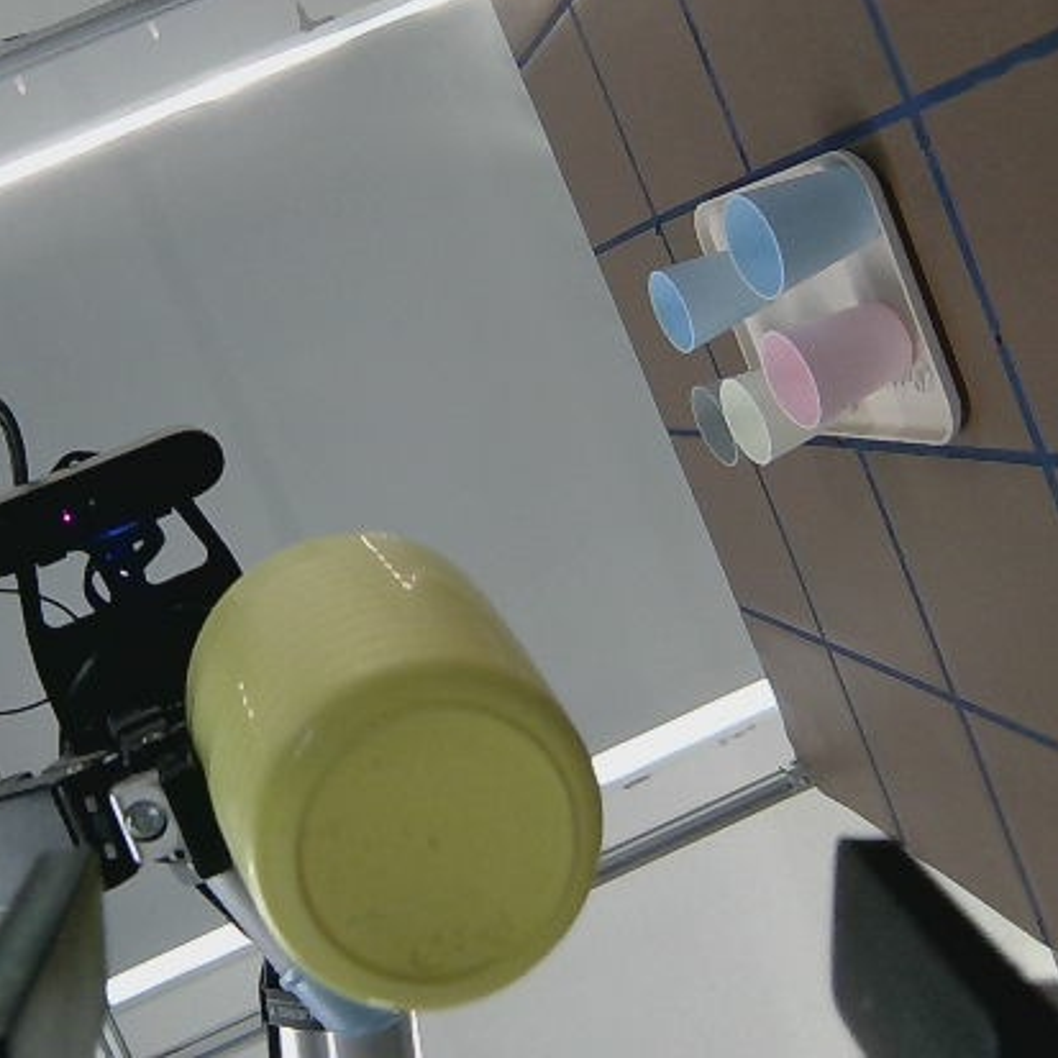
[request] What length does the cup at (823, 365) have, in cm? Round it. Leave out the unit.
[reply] 10
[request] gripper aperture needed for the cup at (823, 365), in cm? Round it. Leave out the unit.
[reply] 6
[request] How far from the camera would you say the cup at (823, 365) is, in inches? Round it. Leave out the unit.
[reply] 33
